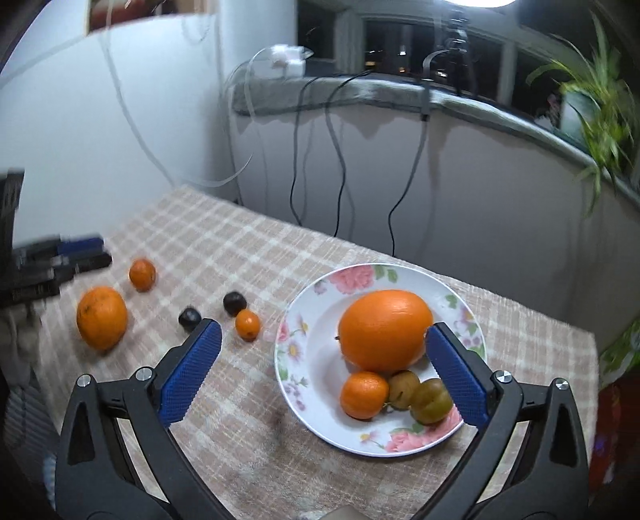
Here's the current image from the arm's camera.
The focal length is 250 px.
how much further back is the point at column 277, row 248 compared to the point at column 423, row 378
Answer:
135 millimetres.
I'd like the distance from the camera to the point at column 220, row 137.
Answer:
520 millimetres.
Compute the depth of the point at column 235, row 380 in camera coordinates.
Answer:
185 millimetres.
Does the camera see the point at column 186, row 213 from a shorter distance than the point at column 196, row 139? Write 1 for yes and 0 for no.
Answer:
1
